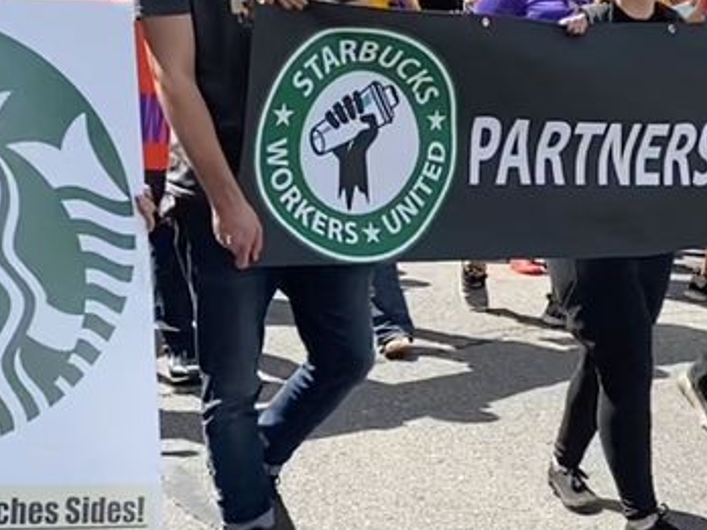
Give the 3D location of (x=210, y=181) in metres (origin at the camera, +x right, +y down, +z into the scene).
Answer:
(-0.34, -0.20, 3.84)

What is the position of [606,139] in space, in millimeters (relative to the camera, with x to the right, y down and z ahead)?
(736, -366, 4614)

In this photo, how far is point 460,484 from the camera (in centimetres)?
538

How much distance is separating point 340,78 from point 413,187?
0.39 metres

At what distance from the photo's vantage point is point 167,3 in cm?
381

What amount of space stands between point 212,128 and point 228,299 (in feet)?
1.42

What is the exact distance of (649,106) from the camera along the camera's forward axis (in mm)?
4681

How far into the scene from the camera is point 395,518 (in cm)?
503

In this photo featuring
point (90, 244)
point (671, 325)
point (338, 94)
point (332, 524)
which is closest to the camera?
point (90, 244)

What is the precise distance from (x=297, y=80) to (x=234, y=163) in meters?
0.26

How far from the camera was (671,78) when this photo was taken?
469cm

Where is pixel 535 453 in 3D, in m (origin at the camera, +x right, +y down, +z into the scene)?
(0.66, 0.68, 5.74)

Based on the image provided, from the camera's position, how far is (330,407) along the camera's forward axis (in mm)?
4292

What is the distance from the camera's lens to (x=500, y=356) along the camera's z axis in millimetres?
7308

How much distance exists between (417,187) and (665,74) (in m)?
0.91

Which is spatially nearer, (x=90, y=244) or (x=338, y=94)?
(x=90, y=244)

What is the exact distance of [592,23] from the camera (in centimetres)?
458

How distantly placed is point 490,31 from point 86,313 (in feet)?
5.18

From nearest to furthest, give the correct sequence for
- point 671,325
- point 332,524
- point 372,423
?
point 332,524
point 372,423
point 671,325

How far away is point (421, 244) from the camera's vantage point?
14.2ft

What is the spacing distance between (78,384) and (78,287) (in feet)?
0.65

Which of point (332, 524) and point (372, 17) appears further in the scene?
point (332, 524)
